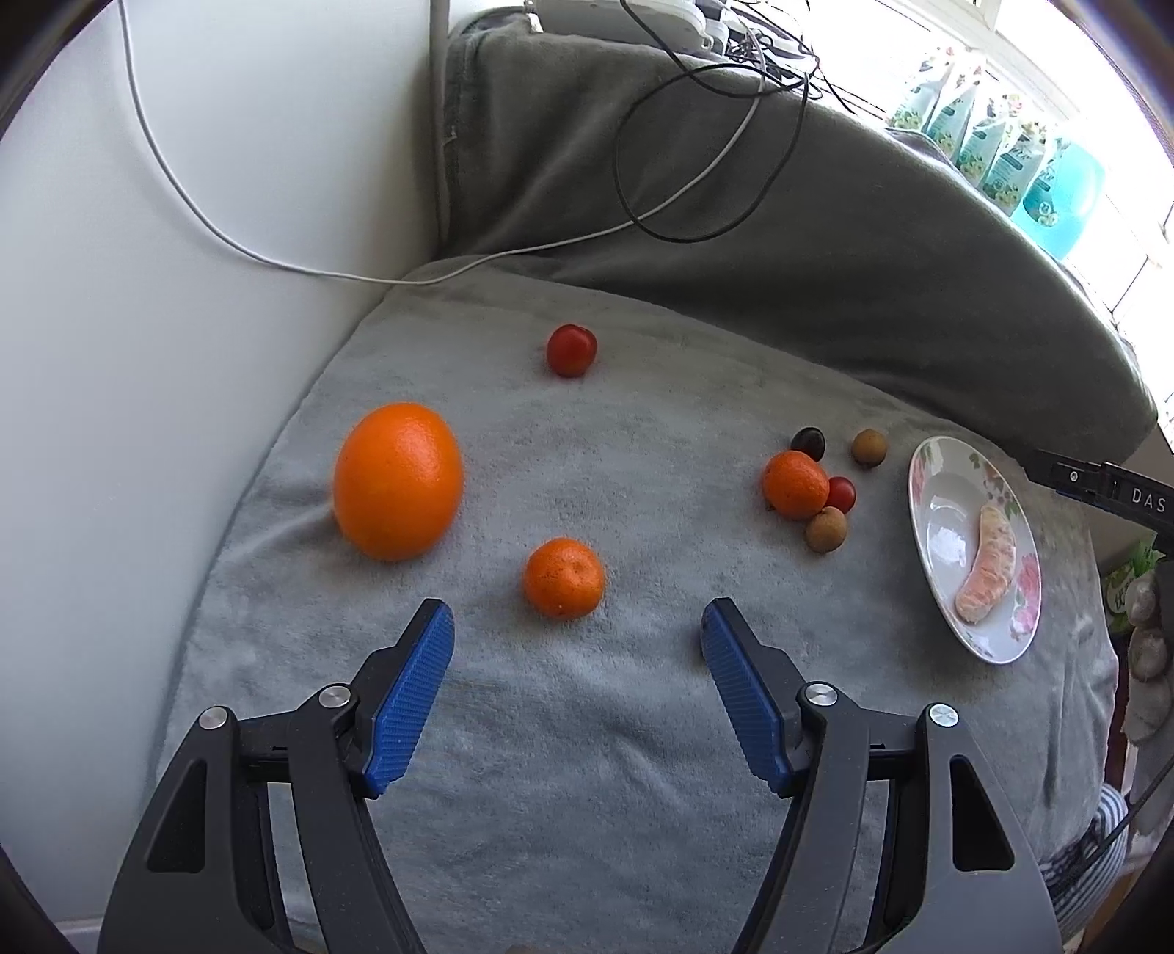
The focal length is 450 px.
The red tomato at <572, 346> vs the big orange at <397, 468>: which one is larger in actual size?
the big orange
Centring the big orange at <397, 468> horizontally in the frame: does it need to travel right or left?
right
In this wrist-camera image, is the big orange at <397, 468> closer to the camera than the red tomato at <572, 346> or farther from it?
closer
